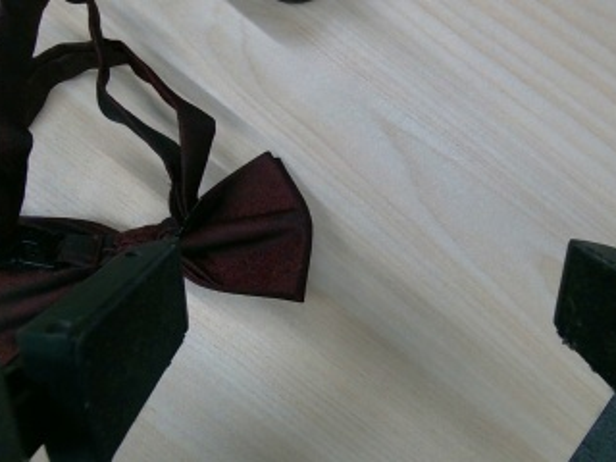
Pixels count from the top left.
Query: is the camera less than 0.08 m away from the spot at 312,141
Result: no
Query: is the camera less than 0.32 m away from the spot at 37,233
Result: yes
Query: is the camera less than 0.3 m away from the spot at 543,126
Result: yes
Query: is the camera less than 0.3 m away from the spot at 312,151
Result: yes
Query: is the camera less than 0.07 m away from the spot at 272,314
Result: no
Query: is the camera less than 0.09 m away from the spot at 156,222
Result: no
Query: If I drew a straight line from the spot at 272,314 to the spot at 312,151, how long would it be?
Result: about 0.067 m
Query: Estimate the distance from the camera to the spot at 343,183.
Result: about 0.167 m
